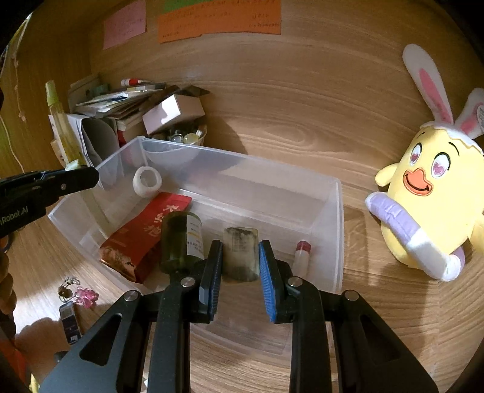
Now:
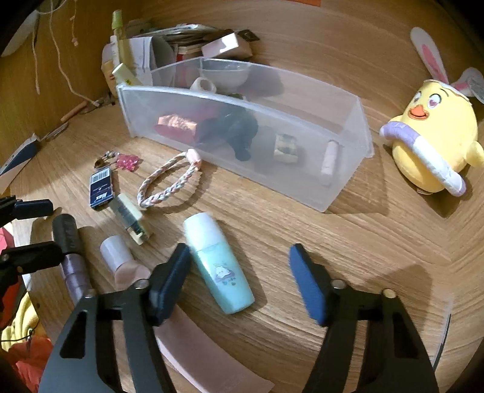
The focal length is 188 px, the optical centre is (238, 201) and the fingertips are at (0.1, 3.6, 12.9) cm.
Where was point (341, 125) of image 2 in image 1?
[314, 218]
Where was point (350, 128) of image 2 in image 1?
[323, 232]
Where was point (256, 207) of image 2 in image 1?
[208, 362]
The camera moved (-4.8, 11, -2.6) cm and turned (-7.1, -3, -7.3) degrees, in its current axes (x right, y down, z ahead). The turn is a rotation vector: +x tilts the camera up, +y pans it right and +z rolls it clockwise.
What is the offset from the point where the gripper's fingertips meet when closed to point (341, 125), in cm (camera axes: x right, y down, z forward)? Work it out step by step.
In image 1: (314, 218)
Lens distortion: too large to triangulate
Depth: about 21.8 cm
Right of the camera: about 14.5 cm
Down from the camera: about -10.6 cm
From the fingertips = (right, down, depth) - fingertips = (14.5, -10.6, 21.8) - (0.1, 3.6, 12.9) = (14.4, -14.2, 8.9) cm
Between the fingers? no
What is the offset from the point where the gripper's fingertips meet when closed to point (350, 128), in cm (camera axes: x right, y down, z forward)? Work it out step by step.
In image 1: (323, 232)
Lens distortion: too large to triangulate
Depth: about 17.2 cm
Right of the camera: about 12.7 cm
Down from the camera: about -8.2 cm
From the fingertips = (right, down, depth) - fingertips = (12.7, -8.2, 17.2) - (0.1, 3.6, 12.9) = (12.6, -11.8, 4.3) cm
Between the fingers? no
